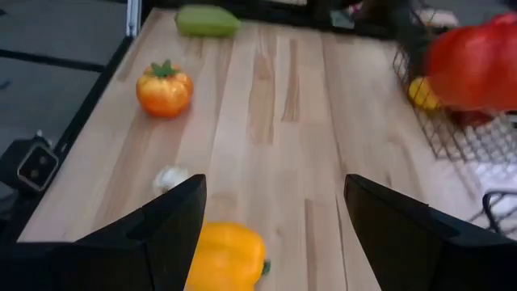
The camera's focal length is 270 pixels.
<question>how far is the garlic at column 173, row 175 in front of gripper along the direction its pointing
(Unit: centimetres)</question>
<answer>~17.2cm</answer>
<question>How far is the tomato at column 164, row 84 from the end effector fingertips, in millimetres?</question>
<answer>~302mm</answer>
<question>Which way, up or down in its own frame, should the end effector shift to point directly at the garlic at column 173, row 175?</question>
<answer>down</answer>
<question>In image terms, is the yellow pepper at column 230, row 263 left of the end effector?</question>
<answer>yes</answer>
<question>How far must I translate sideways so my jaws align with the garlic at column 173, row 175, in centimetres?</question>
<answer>left by 10.7cm</answer>
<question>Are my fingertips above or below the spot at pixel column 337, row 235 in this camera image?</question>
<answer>above</answer>
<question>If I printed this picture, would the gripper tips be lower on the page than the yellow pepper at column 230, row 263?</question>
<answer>no</answer>
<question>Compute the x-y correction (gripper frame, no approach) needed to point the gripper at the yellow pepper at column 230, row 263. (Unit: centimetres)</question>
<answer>left by 3.5cm, down by 12.4cm</answer>
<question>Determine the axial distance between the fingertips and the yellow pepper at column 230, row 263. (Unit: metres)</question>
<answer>~0.083m</answer>
